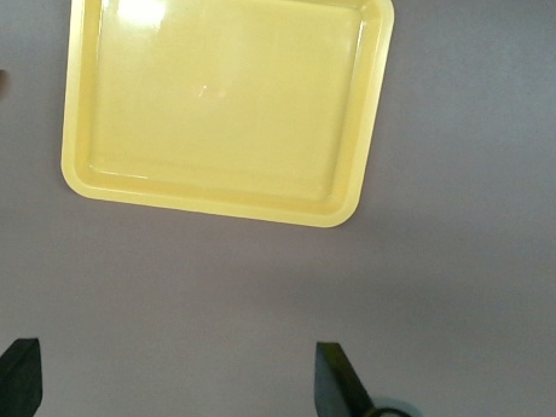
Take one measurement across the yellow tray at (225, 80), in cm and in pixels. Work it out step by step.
Actual span ≈ 33.5 cm
Opposite edges: (68, 67), (376, 108)
Apparent span = √((376 - 68)² + (108 - 67)²) = 311 px
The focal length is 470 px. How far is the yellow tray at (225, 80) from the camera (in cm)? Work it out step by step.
Depth = focal length · actual span / apparent span = 470 · 33.5 / 311 = 50.6 cm
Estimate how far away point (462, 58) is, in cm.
51.5
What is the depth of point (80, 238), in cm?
56.3
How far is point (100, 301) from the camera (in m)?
0.578
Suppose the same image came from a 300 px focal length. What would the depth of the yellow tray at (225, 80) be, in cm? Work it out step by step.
Depth = focal length · actual span / apparent span = 300 · 33.5 / 311 = 32.3 cm
